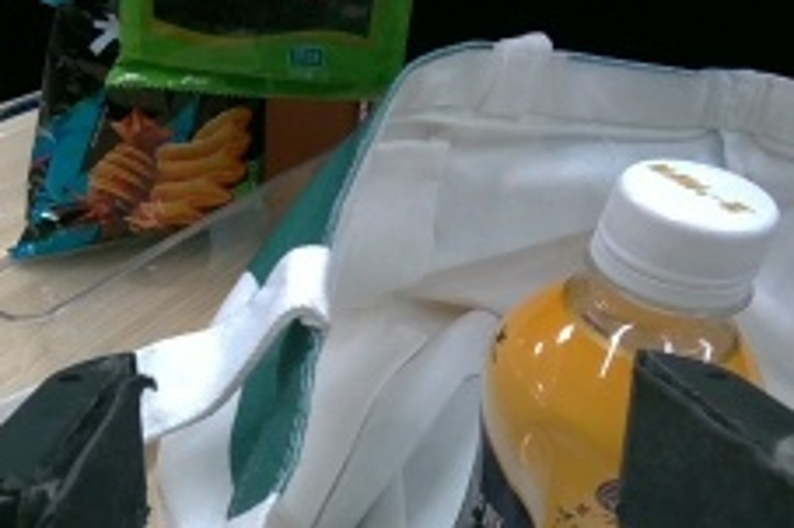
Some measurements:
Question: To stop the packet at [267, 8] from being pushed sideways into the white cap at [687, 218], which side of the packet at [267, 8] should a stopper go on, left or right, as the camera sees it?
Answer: right

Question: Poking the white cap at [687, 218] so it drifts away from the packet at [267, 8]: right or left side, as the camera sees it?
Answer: left

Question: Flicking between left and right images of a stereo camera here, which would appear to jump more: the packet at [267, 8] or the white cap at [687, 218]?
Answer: the white cap

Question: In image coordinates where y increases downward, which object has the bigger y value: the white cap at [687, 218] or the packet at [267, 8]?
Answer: the white cap

